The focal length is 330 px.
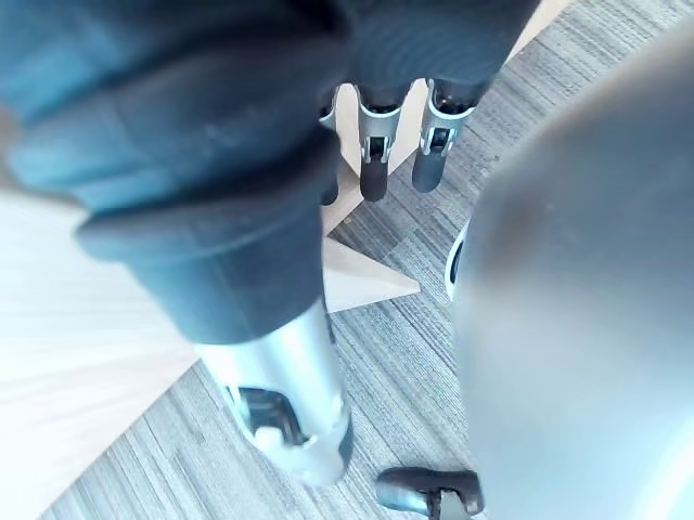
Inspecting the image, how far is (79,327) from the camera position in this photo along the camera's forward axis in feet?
0.481

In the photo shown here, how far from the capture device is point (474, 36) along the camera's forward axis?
79mm

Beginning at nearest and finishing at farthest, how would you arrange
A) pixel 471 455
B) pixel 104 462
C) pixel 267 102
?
pixel 267 102
pixel 471 455
pixel 104 462

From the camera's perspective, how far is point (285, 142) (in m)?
0.045

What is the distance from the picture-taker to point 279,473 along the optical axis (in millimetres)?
670

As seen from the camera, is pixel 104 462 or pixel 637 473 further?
pixel 104 462

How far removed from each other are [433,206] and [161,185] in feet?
2.076

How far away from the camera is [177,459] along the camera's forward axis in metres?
0.760

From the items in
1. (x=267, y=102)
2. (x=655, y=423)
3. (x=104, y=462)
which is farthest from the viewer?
(x=104, y=462)

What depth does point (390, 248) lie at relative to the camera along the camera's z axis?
2.135 ft

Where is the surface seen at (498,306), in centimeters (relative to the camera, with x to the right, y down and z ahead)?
(4.7, 1.0, 9.6)

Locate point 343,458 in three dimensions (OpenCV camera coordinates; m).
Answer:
(0.002, 0.060, 0.106)

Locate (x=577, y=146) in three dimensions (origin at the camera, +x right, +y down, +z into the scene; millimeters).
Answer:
(61, -32, 83)

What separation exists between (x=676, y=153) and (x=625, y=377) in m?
0.058

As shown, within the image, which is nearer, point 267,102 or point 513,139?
point 267,102

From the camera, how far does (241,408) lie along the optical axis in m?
0.070

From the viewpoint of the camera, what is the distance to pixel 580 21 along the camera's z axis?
1.913ft

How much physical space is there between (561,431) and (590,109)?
95mm

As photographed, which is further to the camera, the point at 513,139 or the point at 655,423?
the point at 513,139

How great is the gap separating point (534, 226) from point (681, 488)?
0.083m

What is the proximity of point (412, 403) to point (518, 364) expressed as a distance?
1.884 feet

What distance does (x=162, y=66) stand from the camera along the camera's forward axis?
1.36 inches

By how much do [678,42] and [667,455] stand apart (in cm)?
13.4
